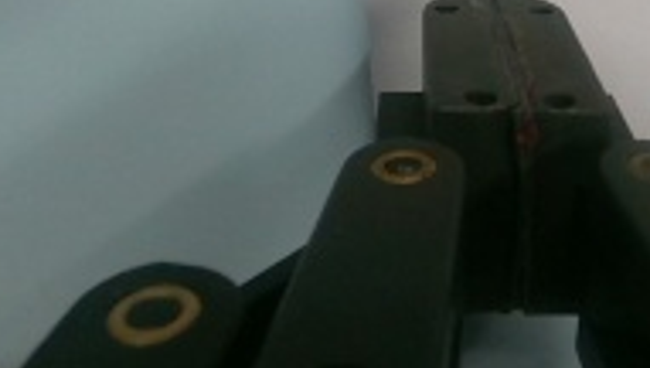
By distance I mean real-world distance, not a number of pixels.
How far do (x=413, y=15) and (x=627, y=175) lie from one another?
57mm

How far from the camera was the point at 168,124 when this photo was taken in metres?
0.09

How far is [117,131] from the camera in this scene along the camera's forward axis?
0.09m

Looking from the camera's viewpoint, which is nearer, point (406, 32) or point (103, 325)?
point (103, 325)

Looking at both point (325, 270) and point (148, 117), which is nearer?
point (325, 270)

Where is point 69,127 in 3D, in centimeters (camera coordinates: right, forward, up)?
(-2.8, 8.9, 0.7)

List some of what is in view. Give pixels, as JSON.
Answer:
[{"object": "blue brush", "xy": [18, 35]}]

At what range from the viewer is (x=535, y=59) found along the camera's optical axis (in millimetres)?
85

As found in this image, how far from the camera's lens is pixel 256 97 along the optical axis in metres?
0.09

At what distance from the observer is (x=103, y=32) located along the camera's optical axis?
87 millimetres

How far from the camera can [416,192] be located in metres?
0.07

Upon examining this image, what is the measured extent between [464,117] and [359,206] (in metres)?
0.02

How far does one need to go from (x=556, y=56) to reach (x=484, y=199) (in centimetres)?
2.2

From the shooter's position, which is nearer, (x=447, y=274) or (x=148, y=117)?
(x=447, y=274)

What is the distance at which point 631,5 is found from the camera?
114mm

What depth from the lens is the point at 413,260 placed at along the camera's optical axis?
0.06 metres

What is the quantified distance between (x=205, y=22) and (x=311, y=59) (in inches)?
0.49

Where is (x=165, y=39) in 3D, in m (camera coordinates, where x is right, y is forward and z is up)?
(-0.018, 0.086, 0.016)
